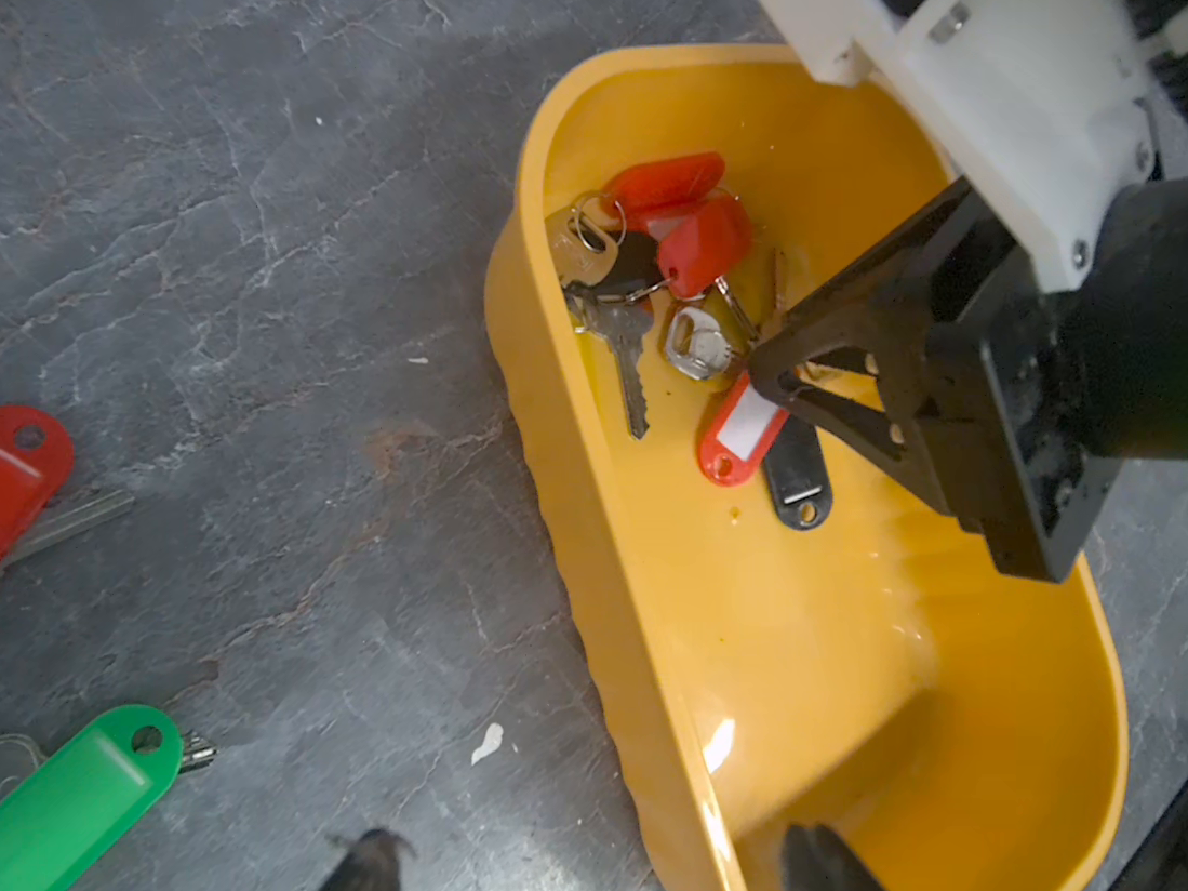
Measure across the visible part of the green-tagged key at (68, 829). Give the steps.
Real size ~ 2.2 cm
Edges: (22, 782), (97, 859)
Size in pixels = sqrt((97 - 22)**2 + (859 - 782)**2) = 107 px
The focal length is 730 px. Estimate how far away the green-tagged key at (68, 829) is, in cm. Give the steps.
Depth = focal length * real size / size in pixels = 730 * 2.2 / 107 = 15.0 cm
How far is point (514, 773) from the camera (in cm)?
20.7
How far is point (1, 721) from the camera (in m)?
0.158
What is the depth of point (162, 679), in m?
0.173
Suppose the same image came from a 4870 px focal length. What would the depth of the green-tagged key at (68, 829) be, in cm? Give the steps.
Depth = focal length * real size / size in pixels = 4870 * 2.2 / 107 = 100.1 cm
